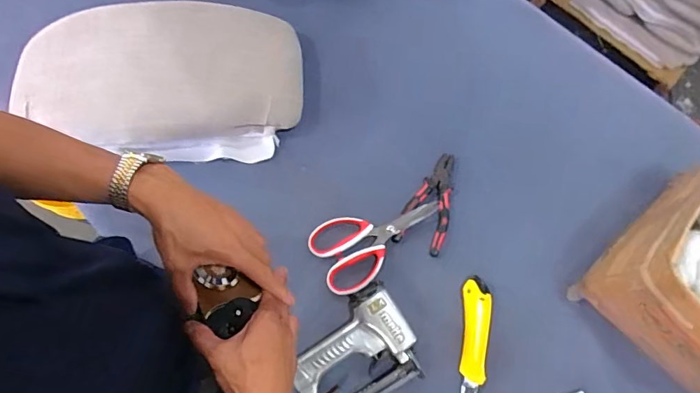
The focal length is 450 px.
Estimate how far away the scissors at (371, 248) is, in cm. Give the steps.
Edge pixels: (318, 259), (435, 201)
Real size parallel to the image plane: about 18.7 cm
Size in pixels = sqrt((435 - 318)^2 + (259 - 201)^2) = 131 px
Distance = focal length * real size / size in pixels = 450 * 18.7 / 131 = 64.2 cm
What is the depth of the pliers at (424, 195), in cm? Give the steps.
Edge pixels: (449, 154), (431, 256)
Real size parallel to the image plane: about 15.2 cm
Size in pixels = sqrt((449 - 431)^2 + (256 - 154)^2) = 104 px
Distance = focal length * real size / size in pixels = 450 * 15.2 / 104 = 65.8 cm
